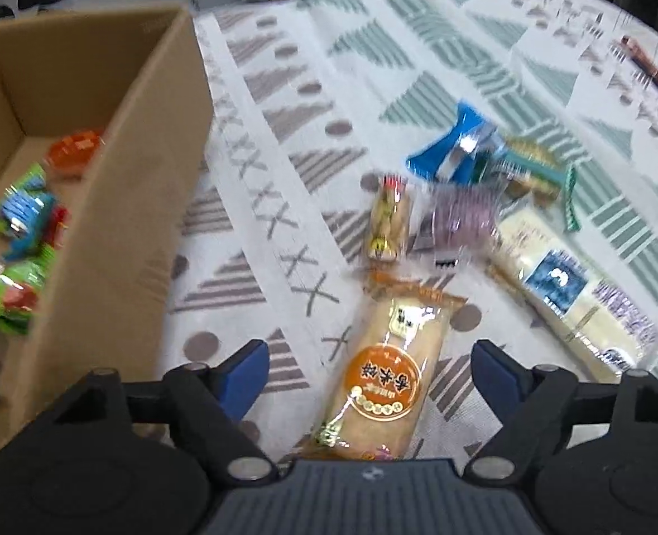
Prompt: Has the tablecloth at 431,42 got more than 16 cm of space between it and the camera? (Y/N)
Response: Y

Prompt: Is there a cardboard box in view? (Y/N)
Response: Y

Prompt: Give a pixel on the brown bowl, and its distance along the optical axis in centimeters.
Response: I don't see a brown bowl.

